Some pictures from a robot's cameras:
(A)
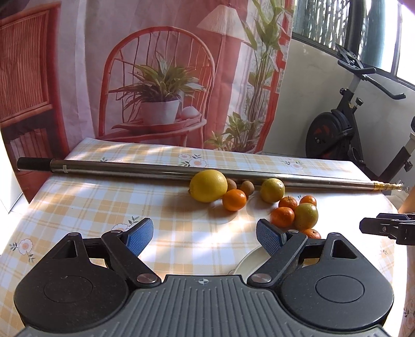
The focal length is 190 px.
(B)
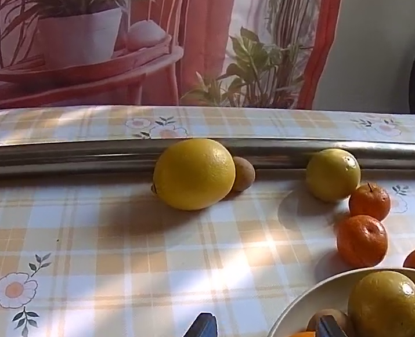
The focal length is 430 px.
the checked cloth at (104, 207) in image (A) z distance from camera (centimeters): 28.3
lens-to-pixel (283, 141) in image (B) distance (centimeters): 38.6
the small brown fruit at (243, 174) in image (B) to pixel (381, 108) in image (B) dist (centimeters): 140.9
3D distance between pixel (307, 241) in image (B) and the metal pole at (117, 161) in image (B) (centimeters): 16.8
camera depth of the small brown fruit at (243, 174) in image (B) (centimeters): 35.7
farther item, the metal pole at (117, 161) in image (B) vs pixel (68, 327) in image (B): metal pole at (117, 161) in image (B)
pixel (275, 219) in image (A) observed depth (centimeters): 28.6
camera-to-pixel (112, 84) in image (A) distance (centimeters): 46.3
